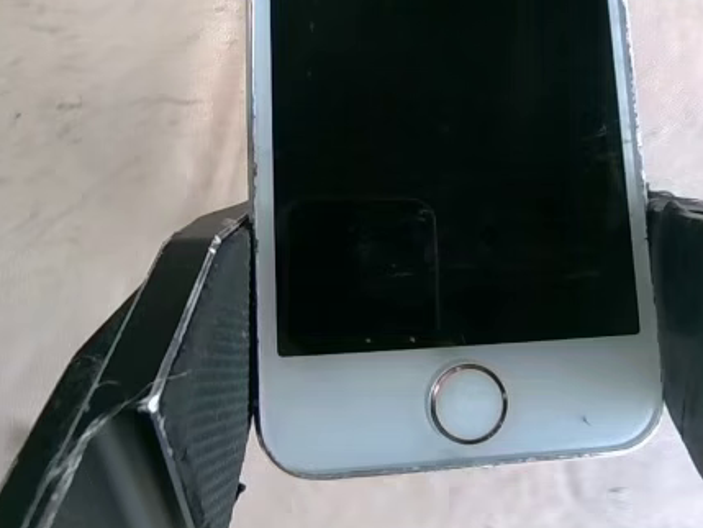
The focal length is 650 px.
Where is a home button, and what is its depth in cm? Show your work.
Position in the image: (466, 402)
Edges: (467, 363), (467, 445)
Size in pixels = 445 − 363 = 82 px
Real size ≈ 1.0 cm
Depth = focal length × real size ÷ size in pixels = 650 × 1.0 ÷ 82 = 7.9 cm
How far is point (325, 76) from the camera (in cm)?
9.1
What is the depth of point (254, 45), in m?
0.09
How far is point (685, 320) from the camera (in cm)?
8.3
